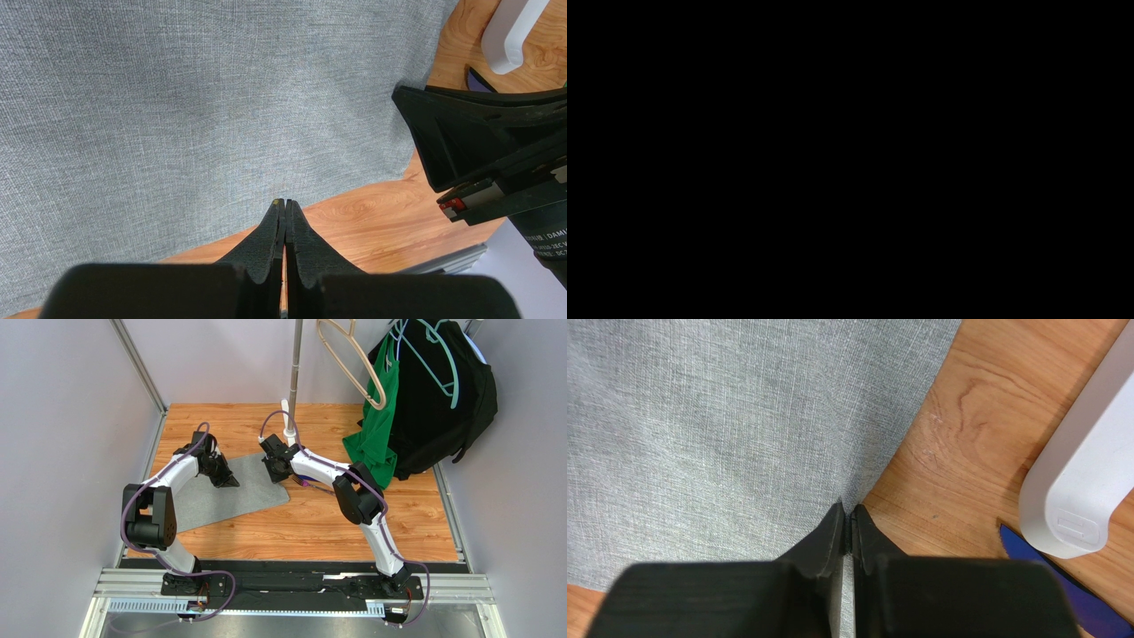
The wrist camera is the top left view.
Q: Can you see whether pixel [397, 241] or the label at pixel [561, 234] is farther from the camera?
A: It would be pixel [397, 241].
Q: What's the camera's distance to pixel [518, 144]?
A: The camera is 16.3 cm from pixel [518, 144].
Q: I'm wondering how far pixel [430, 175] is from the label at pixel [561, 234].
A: The distance is about 8.1 cm.
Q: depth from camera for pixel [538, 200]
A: Close to 14.7 cm.
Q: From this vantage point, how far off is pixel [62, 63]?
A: Approximately 12.8 cm.
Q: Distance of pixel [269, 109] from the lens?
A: Somewhere near 19.3 cm.
